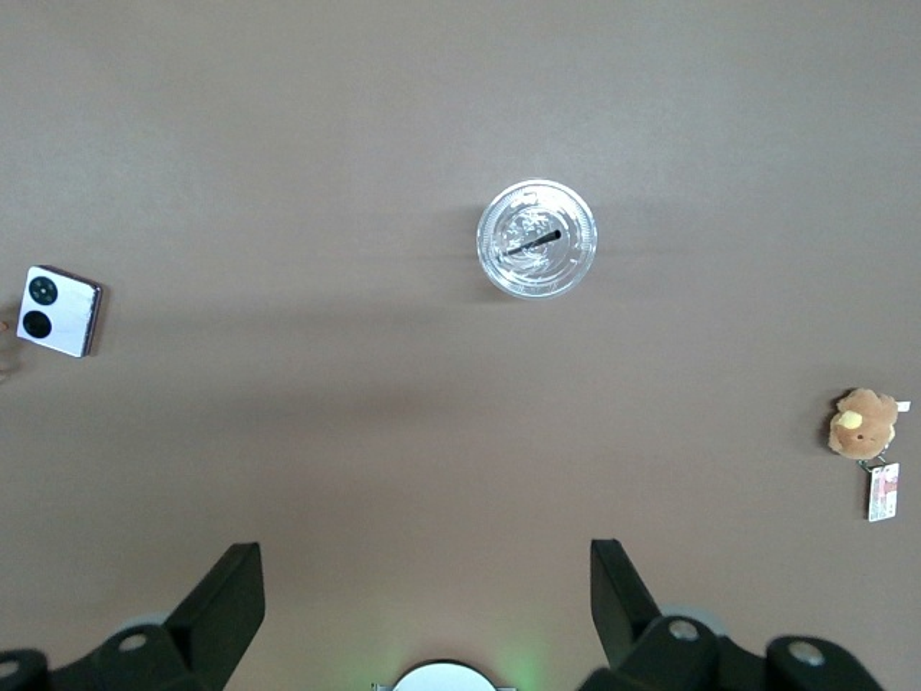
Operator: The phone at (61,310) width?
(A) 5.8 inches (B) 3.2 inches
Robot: (B)
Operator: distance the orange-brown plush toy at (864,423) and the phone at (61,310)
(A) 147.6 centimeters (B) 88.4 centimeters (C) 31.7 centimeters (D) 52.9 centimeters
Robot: (B)
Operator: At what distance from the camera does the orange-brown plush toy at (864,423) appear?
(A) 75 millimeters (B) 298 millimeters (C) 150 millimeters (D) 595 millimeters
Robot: (D)
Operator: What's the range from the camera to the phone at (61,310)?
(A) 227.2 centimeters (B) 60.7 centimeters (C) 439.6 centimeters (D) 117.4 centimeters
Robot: (B)
